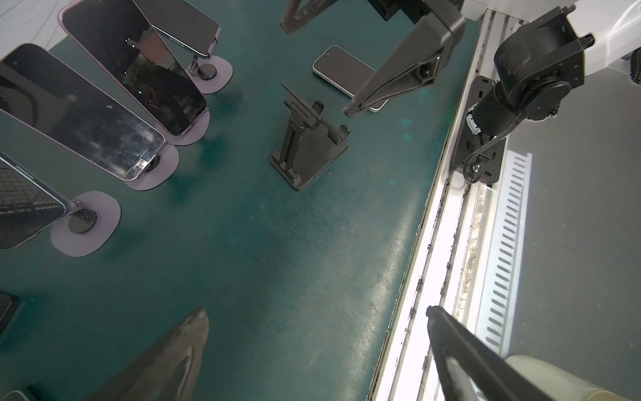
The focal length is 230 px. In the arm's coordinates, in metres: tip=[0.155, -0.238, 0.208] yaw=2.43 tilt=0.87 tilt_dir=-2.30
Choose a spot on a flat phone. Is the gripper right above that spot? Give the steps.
Flat phone: pixel (343, 73)
Going straight down, the gripper lands at: (309, 304)
Gap right in the image ≈ 0.060 m
Gap up in the image ≈ 0.357 m
Image right, in the arm's axes = (cos(yaw), sin(yaw)) = (cos(2.43), sin(2.43)) = (-0.757, 0.653)
Image up, in the arm's axes = (-sin(yaw), cos(yaw)) = (-0.653, -0.757)
Move = gap right × image right + gap up × image up = 0.060 × (-0.757, 0.653) + 0.357 × (-0.653, -0.757) = (-0.279, -0.231) m
New position = tip + move = (0.155, -0.238) + (-0.279, -0.231) = (-0.124, -0.469) m
Distance to move = √((-0.279)² + (-0.231)²) = 0.362 m
Lined up (within 0.02 m)? 0.362 ≥ 0.02, so no
